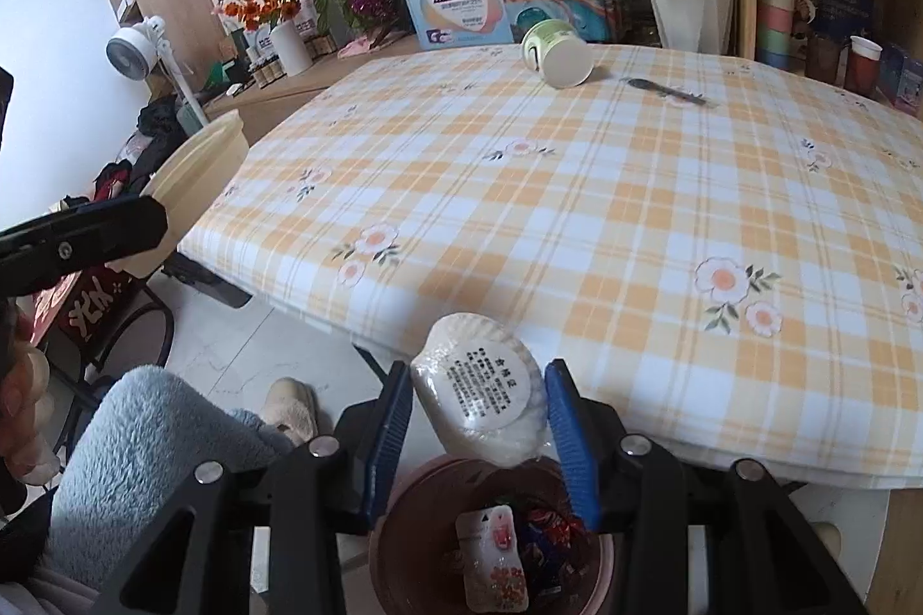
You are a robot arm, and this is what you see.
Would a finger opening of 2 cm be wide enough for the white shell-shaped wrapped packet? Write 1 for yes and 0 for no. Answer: 0
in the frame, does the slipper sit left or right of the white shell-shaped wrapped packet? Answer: Left
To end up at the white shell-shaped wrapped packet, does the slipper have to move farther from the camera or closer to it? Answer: Closer
